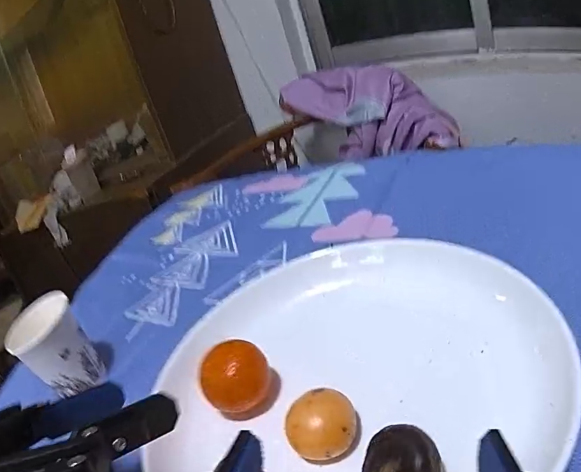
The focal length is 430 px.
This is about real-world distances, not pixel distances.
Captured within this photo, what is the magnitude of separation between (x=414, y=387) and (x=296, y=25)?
4.485ft

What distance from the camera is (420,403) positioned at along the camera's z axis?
223 mm

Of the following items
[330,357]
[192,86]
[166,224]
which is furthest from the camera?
[192,86]

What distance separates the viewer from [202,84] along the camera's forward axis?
130.8 centimetres

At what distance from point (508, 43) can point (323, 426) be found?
1325mm

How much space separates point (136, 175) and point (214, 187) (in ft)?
2.285

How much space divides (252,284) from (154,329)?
0.438 ft

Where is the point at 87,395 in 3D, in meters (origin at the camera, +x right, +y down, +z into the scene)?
(-0.117, 0.080, 0.209)

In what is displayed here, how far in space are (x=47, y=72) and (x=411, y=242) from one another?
1.601 m

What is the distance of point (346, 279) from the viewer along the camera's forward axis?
1.067 ft

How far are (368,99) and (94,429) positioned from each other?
993mm

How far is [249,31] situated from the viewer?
1.341m

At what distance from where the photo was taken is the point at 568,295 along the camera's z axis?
25.6 cm

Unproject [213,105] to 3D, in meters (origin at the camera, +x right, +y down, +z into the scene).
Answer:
(-0.261, -0.433, 1.361)

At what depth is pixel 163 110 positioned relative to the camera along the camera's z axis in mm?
1172

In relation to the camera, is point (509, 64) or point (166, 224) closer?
point (166, 224)

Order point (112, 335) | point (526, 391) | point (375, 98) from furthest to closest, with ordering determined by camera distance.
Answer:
point (375, 98) > point (112, 335) > point (526, 391)

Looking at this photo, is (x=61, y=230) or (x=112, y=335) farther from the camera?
(x=61, y=230)

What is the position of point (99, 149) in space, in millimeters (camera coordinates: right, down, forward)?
(-782, -378, 1621)

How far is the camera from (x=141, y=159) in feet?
4.409

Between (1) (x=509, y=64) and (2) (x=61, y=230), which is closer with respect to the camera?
(1) (x=509, y=64)

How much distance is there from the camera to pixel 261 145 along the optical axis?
1.163m

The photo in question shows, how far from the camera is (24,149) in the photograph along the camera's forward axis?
1.611m
